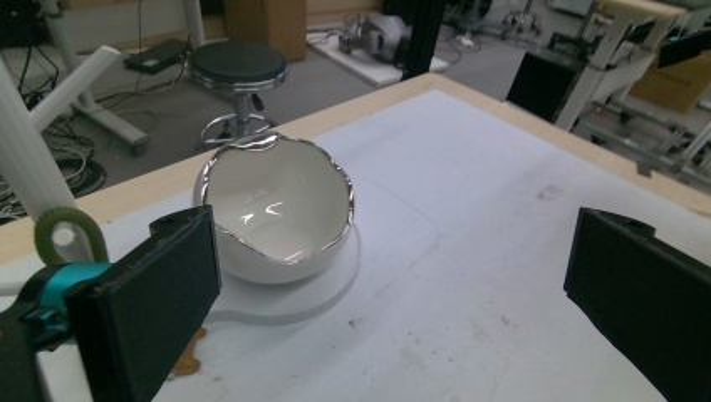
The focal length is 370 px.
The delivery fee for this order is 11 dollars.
### Point (299, 386) or the bowl seen at (277, 208), which one's closer? Answer in JSON.
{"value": "point (299, 386)"}

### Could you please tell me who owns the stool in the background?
Sorry, the photo can't show that.

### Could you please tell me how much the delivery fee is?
11 dollars

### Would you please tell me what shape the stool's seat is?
The stool's seat is round.

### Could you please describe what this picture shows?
A pale bowl with a shiny silver, wavy rim sits on a white-covered table between two black gripper jaws, with a stool and other equipment in the room behind.

